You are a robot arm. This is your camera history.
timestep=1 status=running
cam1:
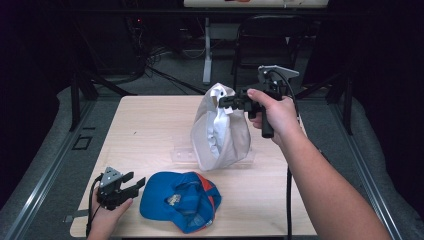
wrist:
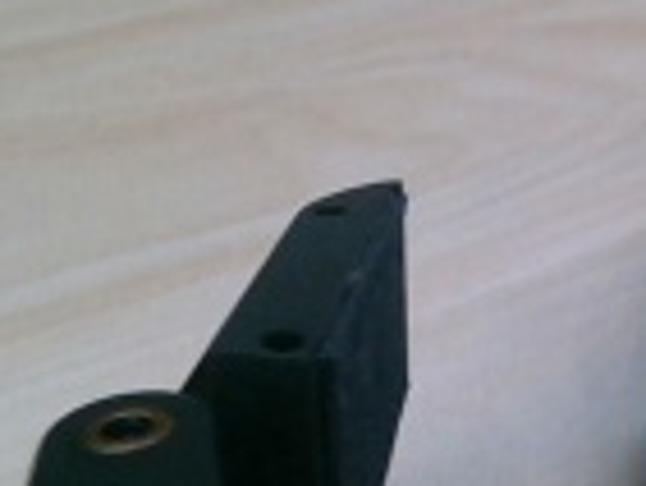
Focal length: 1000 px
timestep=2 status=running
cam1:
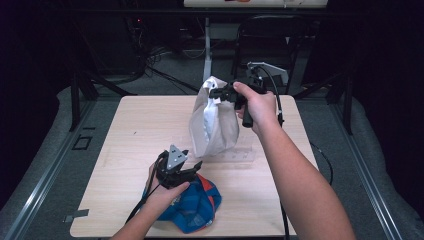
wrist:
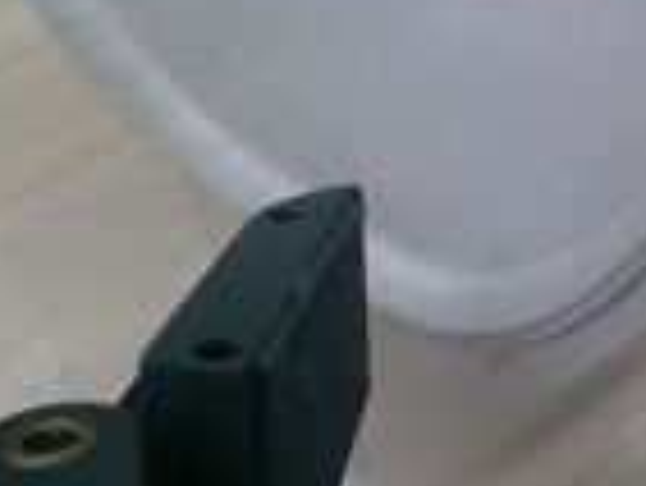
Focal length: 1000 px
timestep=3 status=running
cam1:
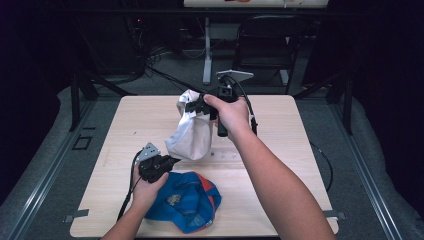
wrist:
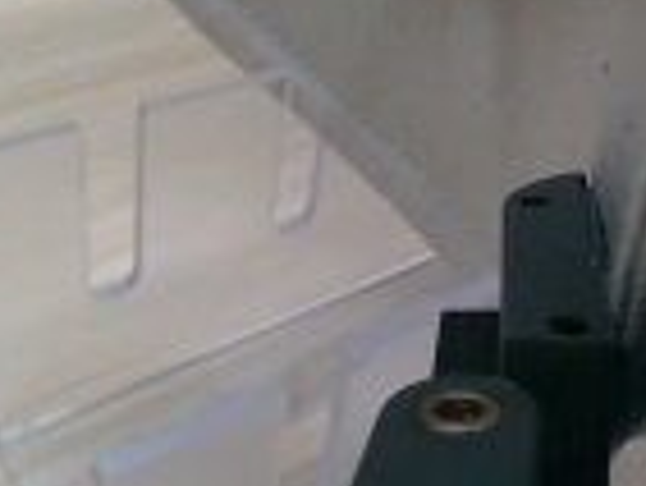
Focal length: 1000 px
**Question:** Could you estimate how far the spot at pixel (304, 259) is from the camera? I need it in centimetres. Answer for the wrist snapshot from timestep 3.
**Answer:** 22.9 cm

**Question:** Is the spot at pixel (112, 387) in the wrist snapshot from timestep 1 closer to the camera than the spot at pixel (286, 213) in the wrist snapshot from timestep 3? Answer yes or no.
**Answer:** yes

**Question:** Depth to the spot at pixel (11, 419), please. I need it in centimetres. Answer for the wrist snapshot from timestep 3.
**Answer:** 21.1 cm

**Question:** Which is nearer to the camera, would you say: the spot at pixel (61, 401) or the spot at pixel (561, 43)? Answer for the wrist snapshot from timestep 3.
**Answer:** the spot at pixel (561, 43)

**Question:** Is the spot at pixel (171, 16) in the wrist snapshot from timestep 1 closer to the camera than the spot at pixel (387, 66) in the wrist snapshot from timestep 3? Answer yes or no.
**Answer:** no

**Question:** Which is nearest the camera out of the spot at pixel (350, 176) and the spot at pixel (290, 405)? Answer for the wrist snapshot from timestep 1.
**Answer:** the spot at pixel (290, 405)

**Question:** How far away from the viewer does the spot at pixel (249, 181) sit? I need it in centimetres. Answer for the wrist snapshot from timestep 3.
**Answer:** 20.5 cm

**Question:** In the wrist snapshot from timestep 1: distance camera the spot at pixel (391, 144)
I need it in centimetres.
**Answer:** 20.0 cm

